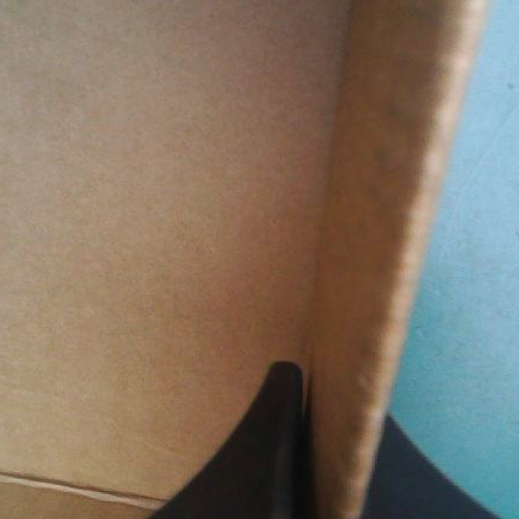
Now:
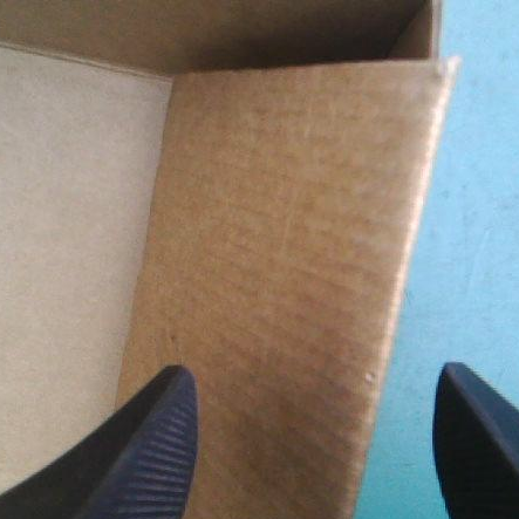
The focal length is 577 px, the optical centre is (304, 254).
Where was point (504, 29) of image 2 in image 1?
out of view
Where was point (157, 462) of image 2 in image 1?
on the gripper
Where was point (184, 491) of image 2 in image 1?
on the gripper
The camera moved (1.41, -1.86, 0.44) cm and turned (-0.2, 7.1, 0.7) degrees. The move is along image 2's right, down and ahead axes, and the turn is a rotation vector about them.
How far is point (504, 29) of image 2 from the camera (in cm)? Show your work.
Match in image 1: out of view, so can't triangulate
Estimated depth ~ 20.6 cm
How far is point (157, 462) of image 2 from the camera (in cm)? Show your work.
Match in image 1: it moves with the camera, so can't triangulate
Estimated depth ~ 9.5 cm
